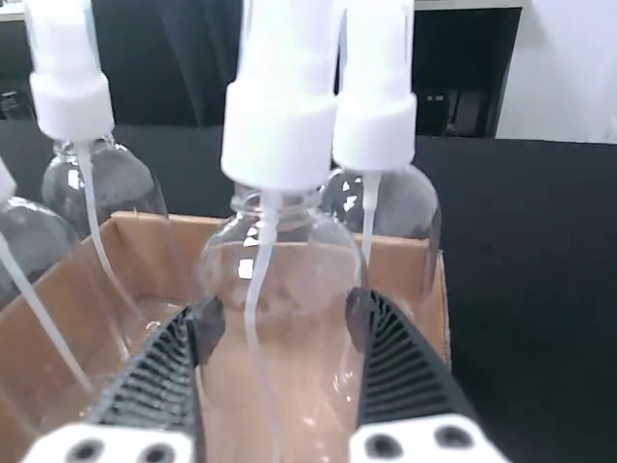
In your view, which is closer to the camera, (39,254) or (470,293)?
(39,254)

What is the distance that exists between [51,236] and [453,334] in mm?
172

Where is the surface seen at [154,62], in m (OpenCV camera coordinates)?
(-0.220, -0.245, 0.654)

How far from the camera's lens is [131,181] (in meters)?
0.156

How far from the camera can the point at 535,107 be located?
68.17 inches

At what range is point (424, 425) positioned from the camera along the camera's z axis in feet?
0.252

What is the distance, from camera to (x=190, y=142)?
16.66 inches

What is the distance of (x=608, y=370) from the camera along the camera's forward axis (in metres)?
0.181

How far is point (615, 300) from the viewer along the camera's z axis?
21.7cm

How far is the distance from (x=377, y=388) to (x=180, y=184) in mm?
296

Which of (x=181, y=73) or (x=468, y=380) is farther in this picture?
(x=181, y=73)

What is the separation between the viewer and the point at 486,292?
23.0 cm

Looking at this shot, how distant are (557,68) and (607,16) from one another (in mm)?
224

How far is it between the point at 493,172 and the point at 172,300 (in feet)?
0.826

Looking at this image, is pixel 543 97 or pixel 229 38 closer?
pixel 229 38

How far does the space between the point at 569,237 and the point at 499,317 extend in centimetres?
8.8

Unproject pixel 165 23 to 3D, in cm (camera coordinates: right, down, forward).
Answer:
(-18.6, -27.5, 59.6)

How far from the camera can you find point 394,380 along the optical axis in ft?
0.302

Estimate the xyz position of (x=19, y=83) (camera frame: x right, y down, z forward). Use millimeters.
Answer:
(-1391, -706, 2157)

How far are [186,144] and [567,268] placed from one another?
32.8 cm

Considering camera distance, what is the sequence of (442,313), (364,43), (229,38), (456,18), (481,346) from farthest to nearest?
(456,18) > (229,38) > (481,346) > (442,313) > (364,43)

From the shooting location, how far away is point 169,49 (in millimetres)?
621

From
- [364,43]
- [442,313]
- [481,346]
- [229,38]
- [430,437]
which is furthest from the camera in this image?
[229,38]
